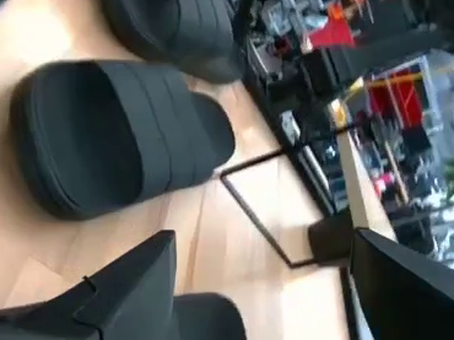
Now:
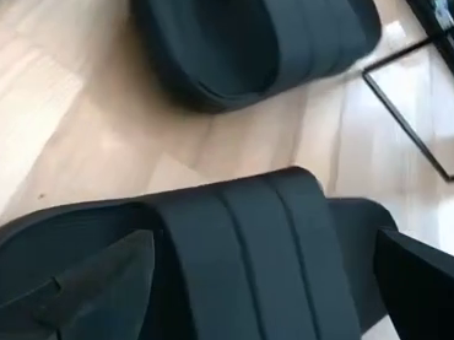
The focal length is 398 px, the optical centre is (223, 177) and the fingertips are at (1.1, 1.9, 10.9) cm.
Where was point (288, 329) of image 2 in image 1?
out of view
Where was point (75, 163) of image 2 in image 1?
out of view
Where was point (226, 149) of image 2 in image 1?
[91, 253]
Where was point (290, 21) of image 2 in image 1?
[153, 147]
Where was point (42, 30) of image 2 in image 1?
out of view
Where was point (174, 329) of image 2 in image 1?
out of view
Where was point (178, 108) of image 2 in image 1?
[48, 217]
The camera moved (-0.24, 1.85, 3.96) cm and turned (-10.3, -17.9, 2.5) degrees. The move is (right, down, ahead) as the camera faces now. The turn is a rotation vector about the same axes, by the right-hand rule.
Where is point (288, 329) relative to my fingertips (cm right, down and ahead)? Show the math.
In image 1: out of view, so can't triangulate
Depth ≈ 14.2 cm
Right of the camera = (x - centre x) × depth / focal length = (288 - 223) × 14.2 / 398 = 2.3 cm
Down from the camera = (y - centre y) × depth / focal length = (329 - 177) × 14.2 / 398 = 5.4 cm
From the fingertips = (right, down, depth) - fingertips = (2.3, 5.4, 14.2) - (1.1, 1.9, 10.9) = (1.2, 3.5, 3.3) cm
If I closed now, would that point be between the fingertips? no
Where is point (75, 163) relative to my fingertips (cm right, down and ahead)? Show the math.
In image 1: out of view, so can't triangulate
Depth ≈ 16.6 cm
Right of the camera = (x - centre x) × depth / focal length = (75 - 223) × 16.6 / 398 = -6.2 cm
Down from the camera = (y - centre y) × depth / focal length = (163 - 177) × 16.6 / 398 = -0.6 cm
From the fingertips = (right, down, depth) - fingertips = (-6.2, -0.6, 16.6) - (1.1, 1.9, 10.9) = (-7.3, -2.5, 5.7) cm
If I closed now, would that point be between the fingertips? no
